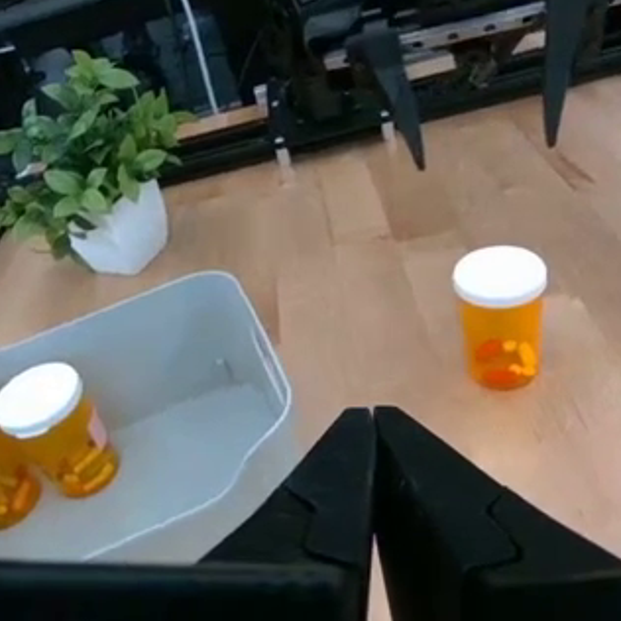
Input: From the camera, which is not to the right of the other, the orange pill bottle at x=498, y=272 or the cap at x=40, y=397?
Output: the cap
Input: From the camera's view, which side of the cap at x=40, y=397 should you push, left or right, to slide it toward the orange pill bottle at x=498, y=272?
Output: left
